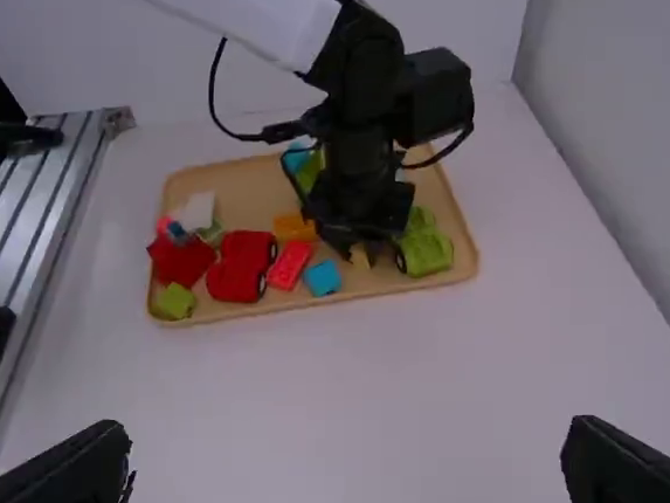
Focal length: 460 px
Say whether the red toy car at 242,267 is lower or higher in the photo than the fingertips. In the photo, the red toy car at 242,267 appears higher than the fingertips.
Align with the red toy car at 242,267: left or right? The red toy car at 242,267? left.
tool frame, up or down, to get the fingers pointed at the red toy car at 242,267 It's down in the gripper's frame.
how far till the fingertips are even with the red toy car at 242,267 That'd be 39.3 cm.
